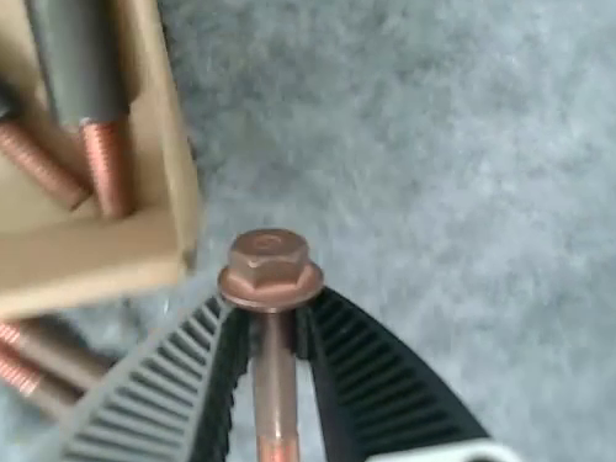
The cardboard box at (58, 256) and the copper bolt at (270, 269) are 2 inches apart.
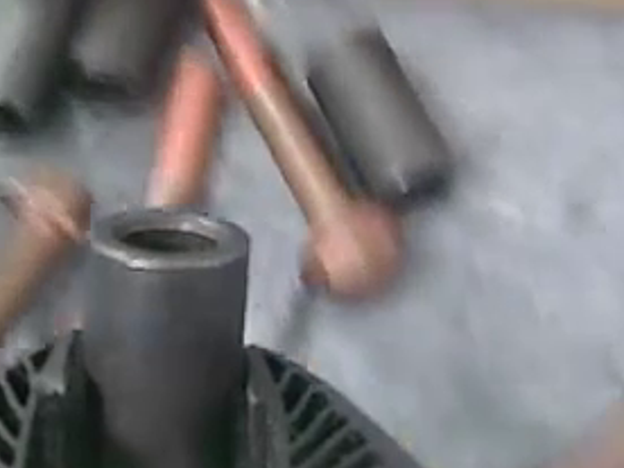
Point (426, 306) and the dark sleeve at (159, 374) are 3 inches apart.
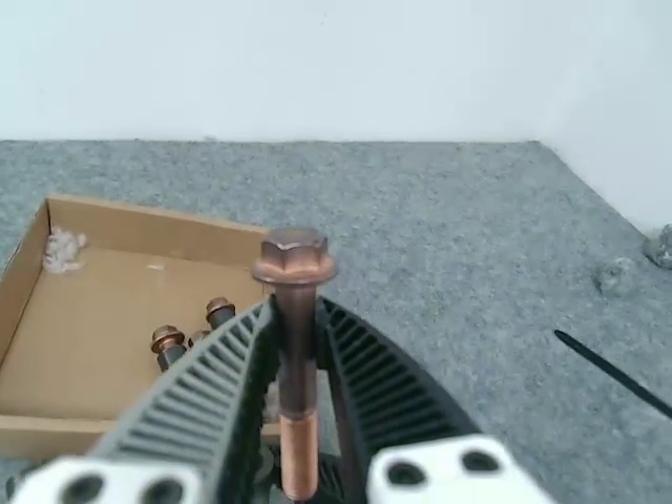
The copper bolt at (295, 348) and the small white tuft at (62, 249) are 10 inches apart.
